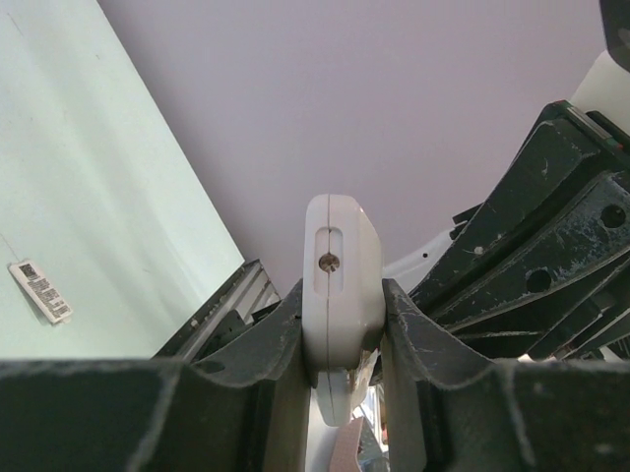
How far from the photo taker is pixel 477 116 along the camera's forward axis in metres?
0.735

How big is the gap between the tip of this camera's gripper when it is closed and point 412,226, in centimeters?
67.7

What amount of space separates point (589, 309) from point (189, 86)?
74.2 centimetres

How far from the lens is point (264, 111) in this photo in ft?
2.500

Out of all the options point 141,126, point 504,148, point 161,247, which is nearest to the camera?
point 161,247

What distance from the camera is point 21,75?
18.49 inches

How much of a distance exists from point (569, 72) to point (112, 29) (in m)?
0.789

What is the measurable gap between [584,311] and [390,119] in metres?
0.640

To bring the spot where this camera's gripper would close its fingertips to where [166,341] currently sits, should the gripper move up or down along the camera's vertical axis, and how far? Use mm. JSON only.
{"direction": "down", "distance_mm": 100}

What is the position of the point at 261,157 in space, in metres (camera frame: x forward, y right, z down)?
(0.784, -0.096, -0.143)

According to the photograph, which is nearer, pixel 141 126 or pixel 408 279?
pixel 408 279

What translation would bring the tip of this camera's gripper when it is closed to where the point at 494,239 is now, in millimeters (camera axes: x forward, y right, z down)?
(7, 56, -18)

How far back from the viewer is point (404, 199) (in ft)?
2.586

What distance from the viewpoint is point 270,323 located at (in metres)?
0.102

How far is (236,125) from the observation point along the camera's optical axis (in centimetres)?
77.1

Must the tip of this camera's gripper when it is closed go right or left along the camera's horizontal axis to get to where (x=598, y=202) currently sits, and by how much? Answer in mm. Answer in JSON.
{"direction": "right", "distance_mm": 80}

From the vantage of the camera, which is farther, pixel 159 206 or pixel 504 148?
pixel 504 148

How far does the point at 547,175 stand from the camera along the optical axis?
0.142m

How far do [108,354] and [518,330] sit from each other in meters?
0.368

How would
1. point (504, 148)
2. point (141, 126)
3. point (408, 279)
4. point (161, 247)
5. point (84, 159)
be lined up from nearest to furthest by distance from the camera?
point (408, 279) < point (84, 159) < point (161, 247) < point (141, 126) < point (504, 148)

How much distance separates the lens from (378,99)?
742 mm

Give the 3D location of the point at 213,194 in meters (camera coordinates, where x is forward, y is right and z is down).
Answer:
(0.807, -0.187, -0.078)

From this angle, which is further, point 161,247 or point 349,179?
point 349,179

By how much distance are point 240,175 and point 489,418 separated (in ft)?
2.565

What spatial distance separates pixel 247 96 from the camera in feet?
2.483

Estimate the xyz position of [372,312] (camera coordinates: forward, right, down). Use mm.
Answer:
(100, 14, 18)

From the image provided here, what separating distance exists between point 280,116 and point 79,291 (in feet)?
1.536
